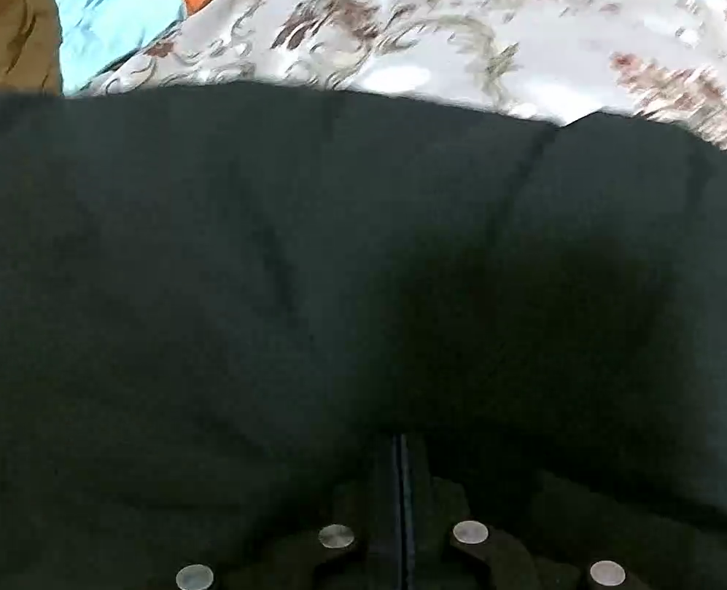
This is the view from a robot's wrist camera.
the spot at pixel column 341, row 585 → the spot at pixel column 580, row 14 length (centimetres) = 54
depth to the spot at pixel column 238, row 44 (centimetres) = 50
est. distance the spot at pixel column 533, row 22 to the spot at pixel column 66, row 15 (centimetres) = 68
range to the spot at pixel column 580, row 14 (centimetres) = 39
sensor-to-spot at pixel column 533, row 22 distance (centimetres) = 41
the spot at pixel column 341, row 585 depth from viewpoint (centimetres) = 7
farthest of the spot at pixel column 503, row 559 and the spot at pixel column 327, row 11 = spot at pixel column 327, row 11
